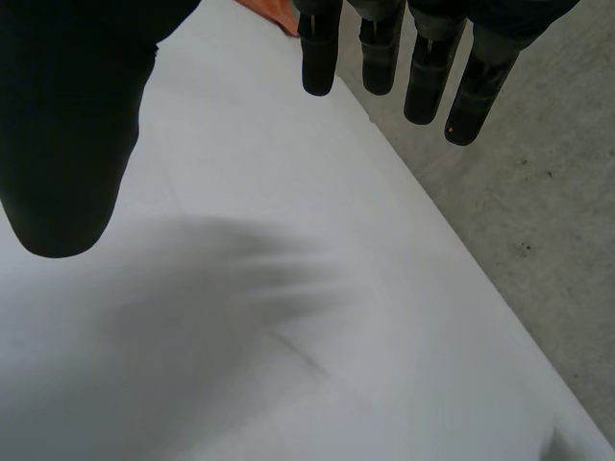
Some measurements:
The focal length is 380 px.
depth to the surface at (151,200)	0.22m.
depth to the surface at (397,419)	0.24m.
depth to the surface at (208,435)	0.16m.
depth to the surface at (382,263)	0.37m.
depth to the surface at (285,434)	0.18m.
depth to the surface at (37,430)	0.12m.
